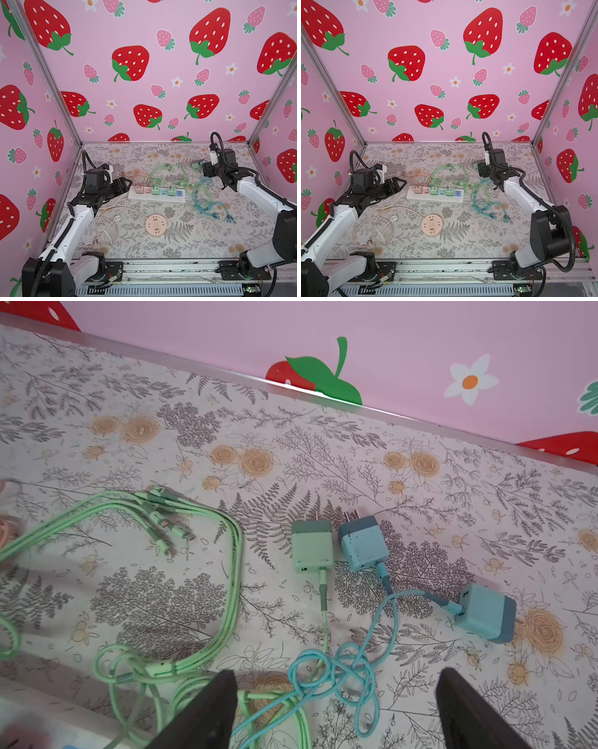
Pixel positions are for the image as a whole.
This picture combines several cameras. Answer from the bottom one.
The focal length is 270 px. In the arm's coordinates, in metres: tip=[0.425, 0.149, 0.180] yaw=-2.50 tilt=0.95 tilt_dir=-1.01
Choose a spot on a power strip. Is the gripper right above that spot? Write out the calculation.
Power strip: at (34, 726)
Going straight down, the gripper lands at: (316, 684)
Offset right in the picture ≈ -0.195 m
Offset up in the picture ≈ -0.023 m
Picture right, in the arm's axes = (cos(yaw), sin(yaw)) = (cos(-2.50), sin(-2.50)) = (-0.801, -0.598)
Picture up, in the arm's axes = (-sin(yaw), cos(yaw)) = (0.598, -0.801)
Move = offset right · picture right + offset up · picture up = -0.195 · (-0.801, -0.598) + (-0.023) · (0.598, -0.801) = (0.142, 0.135) m
New position = tip + move = (0.425, 0.149) + (0.142, 0.135) = (0.567, 0.284) m
Distance to move = √(0.142² + 0.135²) = 0.196 m
Lined up (within 0.02 m)? 0.196 ≥ 0.02, so no
